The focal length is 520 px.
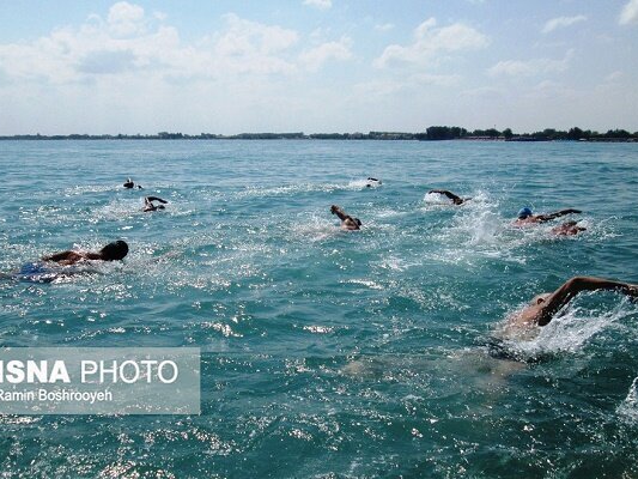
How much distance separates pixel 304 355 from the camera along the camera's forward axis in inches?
336

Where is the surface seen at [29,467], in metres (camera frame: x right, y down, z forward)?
(-3.14, 2.48, 5.61)

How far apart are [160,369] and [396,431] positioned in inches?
153

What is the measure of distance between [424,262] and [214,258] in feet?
19.7

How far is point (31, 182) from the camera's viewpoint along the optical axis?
38.4 m

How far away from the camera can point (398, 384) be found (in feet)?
24.6

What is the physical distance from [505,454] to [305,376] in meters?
3.01

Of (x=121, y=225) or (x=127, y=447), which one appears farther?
(x=121, y=225)

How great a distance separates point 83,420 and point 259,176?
4056 centimetres

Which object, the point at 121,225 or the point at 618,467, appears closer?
the point at 618,467

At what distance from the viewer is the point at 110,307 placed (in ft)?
35.3

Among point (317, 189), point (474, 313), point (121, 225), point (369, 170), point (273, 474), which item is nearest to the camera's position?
point (273, 474)

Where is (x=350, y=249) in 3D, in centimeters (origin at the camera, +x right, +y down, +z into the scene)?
(96, 31, 1585)

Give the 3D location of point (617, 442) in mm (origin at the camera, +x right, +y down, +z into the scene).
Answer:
(3579, 2436, 6179)

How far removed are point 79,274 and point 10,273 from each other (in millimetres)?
1569

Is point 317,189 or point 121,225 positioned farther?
point 317,189

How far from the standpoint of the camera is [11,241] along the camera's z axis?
1702 cm

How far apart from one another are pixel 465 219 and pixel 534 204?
780 centimetres

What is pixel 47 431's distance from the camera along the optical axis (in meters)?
6.32

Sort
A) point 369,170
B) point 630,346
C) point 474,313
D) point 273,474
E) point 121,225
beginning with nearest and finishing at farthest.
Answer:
point 273,474 < point 630,346 < point 474,313 < point 121,225 < point 369,170

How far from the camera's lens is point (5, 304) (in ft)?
35.2

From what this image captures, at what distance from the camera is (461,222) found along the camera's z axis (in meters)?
20.7

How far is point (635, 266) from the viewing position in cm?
1402
